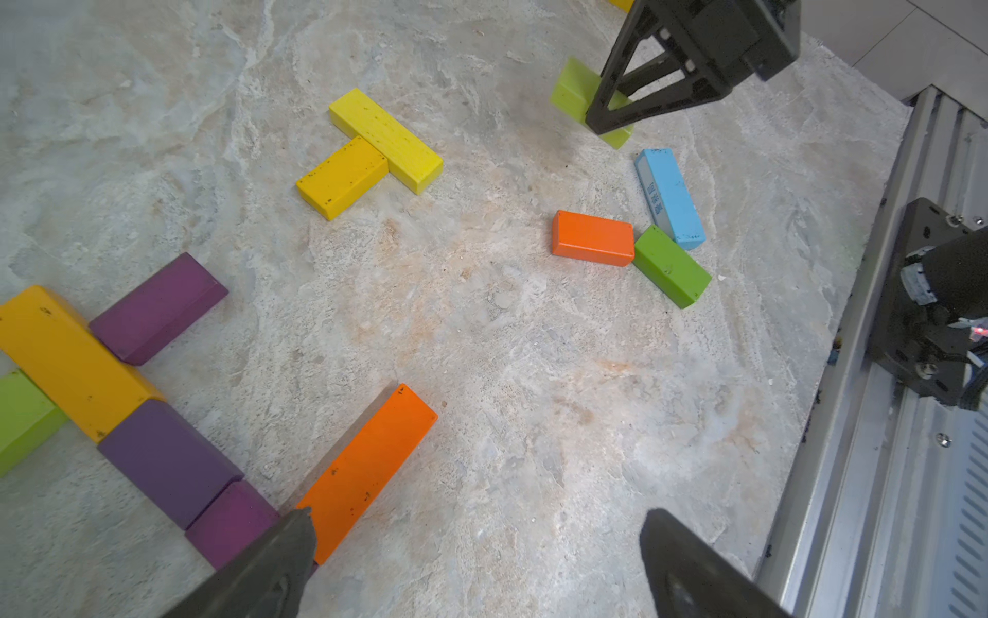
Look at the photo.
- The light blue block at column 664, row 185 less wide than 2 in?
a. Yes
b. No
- a
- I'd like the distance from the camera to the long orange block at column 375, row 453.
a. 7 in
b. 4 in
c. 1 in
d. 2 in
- a
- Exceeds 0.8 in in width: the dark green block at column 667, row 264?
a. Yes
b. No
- a
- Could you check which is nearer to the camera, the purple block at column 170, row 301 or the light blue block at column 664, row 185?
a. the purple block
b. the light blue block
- a
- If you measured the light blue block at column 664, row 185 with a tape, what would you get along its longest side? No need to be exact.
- 3 in
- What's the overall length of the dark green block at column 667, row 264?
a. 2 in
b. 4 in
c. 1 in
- a
